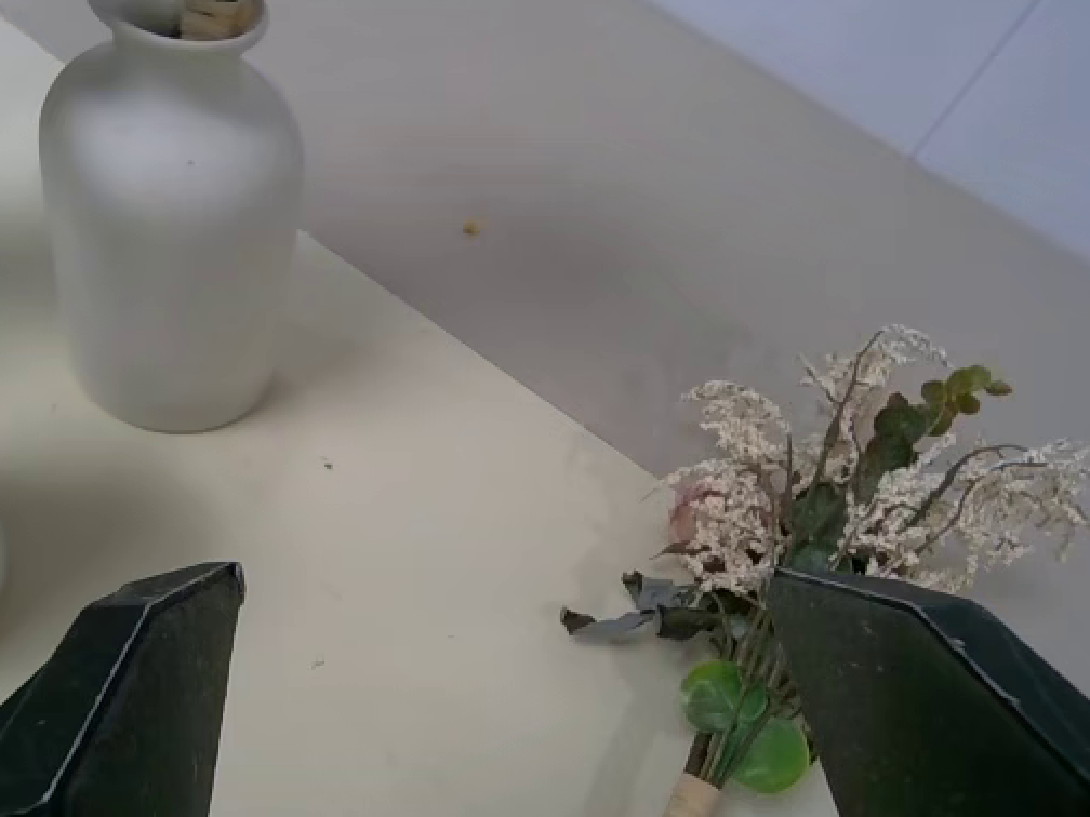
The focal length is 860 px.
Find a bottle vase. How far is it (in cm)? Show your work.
Position in the image: (171, 228)
Endpoints: (46, 209), (299, 209)
Size in the image = 299 - 46 = 253 px
Actual size: about 7.4 cm
Distance = focal length * actual size / size in the image = 860 * 7.4 / 253 = 25.2 cm
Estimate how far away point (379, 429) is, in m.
0.35
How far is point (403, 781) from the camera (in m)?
0.27
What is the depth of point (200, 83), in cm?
22.3
